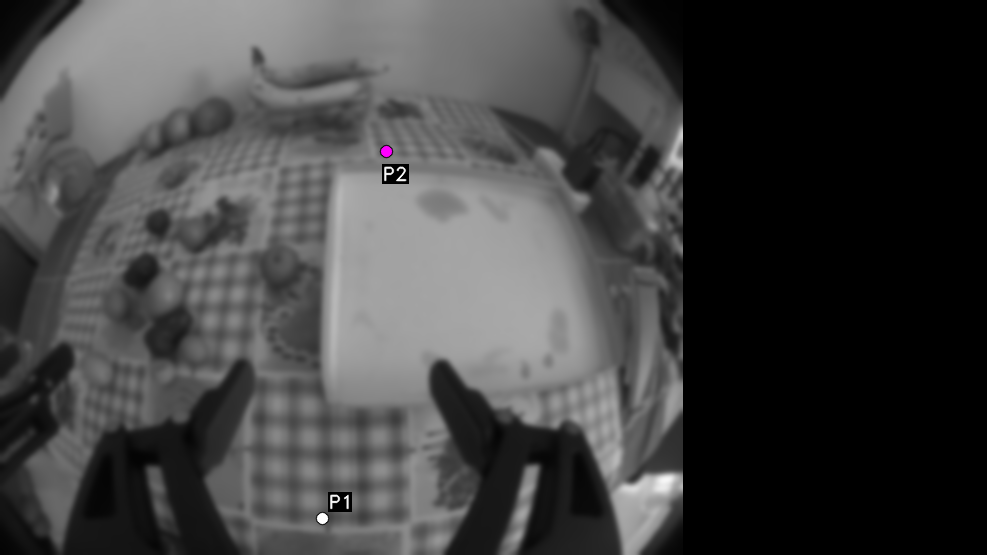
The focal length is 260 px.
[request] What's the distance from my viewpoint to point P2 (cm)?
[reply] 30.2 centimeters.
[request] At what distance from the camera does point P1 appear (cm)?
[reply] 14.5 centimeters.
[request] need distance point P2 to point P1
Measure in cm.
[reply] 39.7 centimeters.
